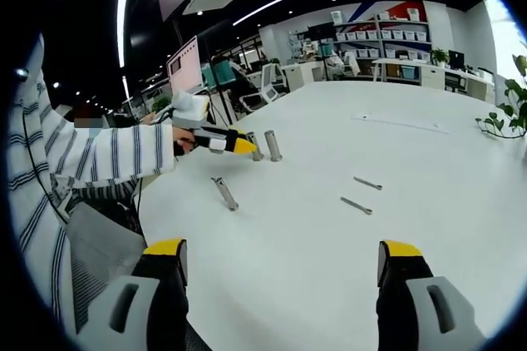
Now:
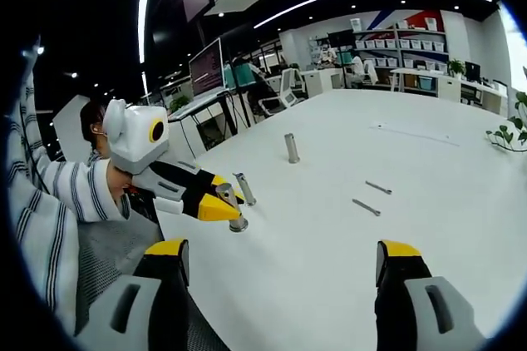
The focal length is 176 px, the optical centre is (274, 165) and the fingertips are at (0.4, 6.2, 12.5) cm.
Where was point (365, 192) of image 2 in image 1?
[353, 189]
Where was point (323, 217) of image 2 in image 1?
[310, 218]
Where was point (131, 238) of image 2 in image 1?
[120, 250]
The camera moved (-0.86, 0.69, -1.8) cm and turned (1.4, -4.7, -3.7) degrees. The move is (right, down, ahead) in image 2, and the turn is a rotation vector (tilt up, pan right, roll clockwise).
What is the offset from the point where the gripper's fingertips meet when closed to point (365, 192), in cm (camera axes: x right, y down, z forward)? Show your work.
Match in image 1: (353, 189)
Lens distortion: small
With the camera's turn undone = (353, 189) rotated by (-1.4, 4.7, 3.7) degrees = (369, 200)
Parallax in y = 200 − 192 = 8 px, too small to triangulate
Depth by eye ≈ 25.8 cm
Right of the camera ≈ 14.9 cm
Down from the camera ≈ 4.6 cm
Offset = (right, down, depth) − fingertips = (14.9, 4.6, 25.8) − (0.4, 6.2, 12.5) = (14.5, -1.6, 13.3) cm
Is that point where the fingertips would close? no
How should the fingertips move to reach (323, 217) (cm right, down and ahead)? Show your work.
Match in image 1: (310, 218)
Lens distortion: too large to triangulate
Depth by eye ≈ 24.3 cm
Right of the camera ≈ 7.3 cm
Down from the camera ≈ 7.7 cm
Offset = (right, down, depth) − fingertips = (7.3, 7.7, 24.3) − (0.4, 6.2, 12.5) = (6.9, 1.5, 11.8) cm
Is that point where the fingertips would close? no
